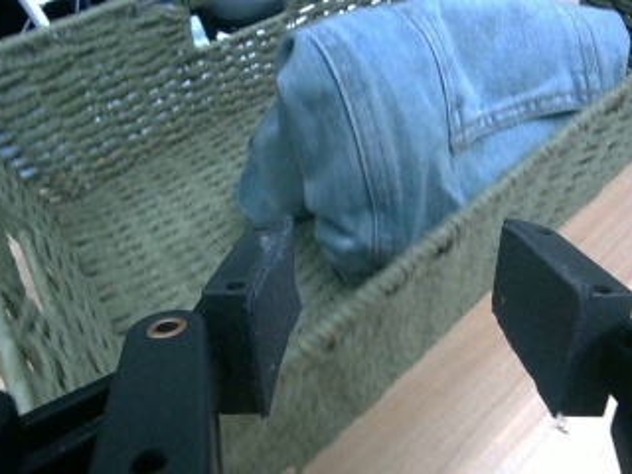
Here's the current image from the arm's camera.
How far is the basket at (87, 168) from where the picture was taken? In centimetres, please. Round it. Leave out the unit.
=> 33
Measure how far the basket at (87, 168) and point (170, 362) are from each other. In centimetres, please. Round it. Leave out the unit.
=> 31
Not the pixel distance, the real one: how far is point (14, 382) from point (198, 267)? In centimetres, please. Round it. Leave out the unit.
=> 18
